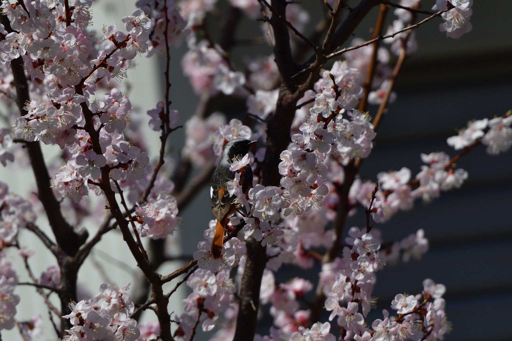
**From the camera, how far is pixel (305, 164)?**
Approx. 75.5 cm.

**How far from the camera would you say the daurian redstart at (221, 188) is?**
Approx. 81.4 cm.

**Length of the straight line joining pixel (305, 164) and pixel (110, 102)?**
Approx. 22.0 cm.

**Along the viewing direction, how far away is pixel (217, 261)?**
Approx. 78.9 cm.

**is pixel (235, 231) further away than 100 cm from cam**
No.

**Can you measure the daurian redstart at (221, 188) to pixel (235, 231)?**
Approx. 5.3 cm.

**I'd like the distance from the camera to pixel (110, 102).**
Approx. 78.5 cm.

